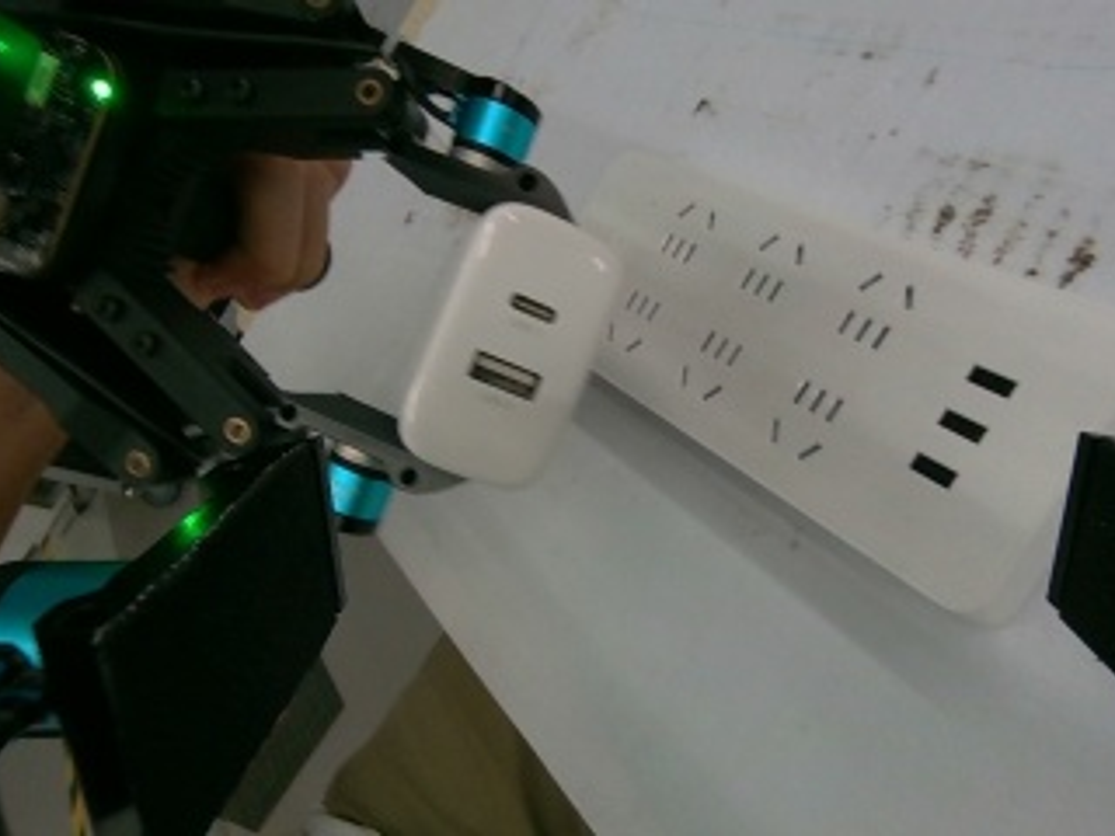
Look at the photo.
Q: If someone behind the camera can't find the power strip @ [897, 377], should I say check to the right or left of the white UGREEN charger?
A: Right
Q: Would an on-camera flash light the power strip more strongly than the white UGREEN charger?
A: No
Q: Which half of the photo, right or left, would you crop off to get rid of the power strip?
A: Right
